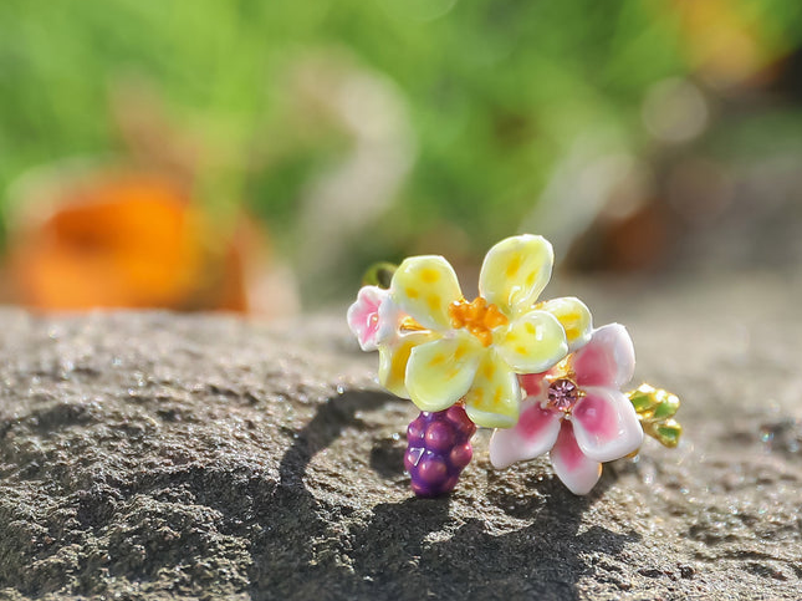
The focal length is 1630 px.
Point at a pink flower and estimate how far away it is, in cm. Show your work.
Pixel: (577, 413)
Edges: (504, 468), (631, 340)
Span in the image = sqrt((631 - 504)^2 + (468 - 340)^2) = 180 px
Physical span: about 1.5 cm
Depth = focal length * physical span / span in the image = 1630 * 1.5 / 180 = 13.6 cm
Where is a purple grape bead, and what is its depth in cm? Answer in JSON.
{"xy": [438, 449], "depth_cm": 13.5}
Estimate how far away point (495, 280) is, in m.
0.14
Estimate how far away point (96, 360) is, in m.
0.15
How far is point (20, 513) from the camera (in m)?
0.14
